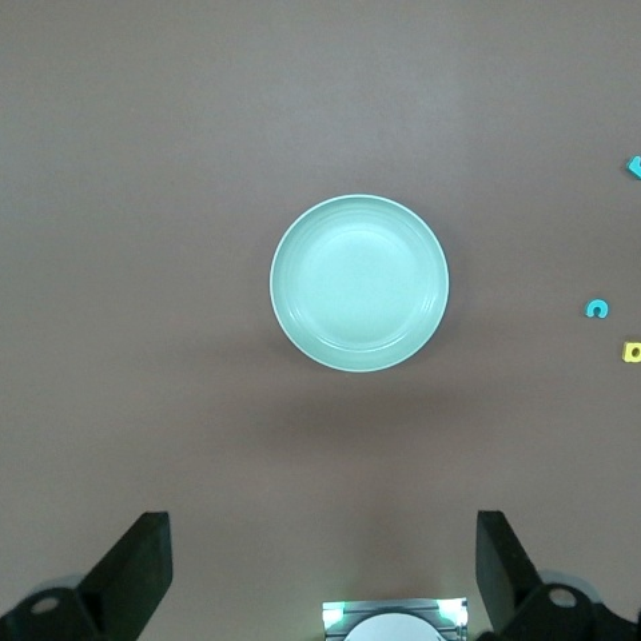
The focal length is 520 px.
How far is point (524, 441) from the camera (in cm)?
63.6
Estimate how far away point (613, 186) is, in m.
0.570
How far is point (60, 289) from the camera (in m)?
0.593
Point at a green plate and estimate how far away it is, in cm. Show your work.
Position in the image: (358, 267)
Edges: (270, 283), (448, 283)
Apparent size = 448 - 270 = 178 px
True size: about 19.6 cm
Distance from the camera = focal length * true size / apparent size = 520 * 19.6 / 178 = 57.3 cm
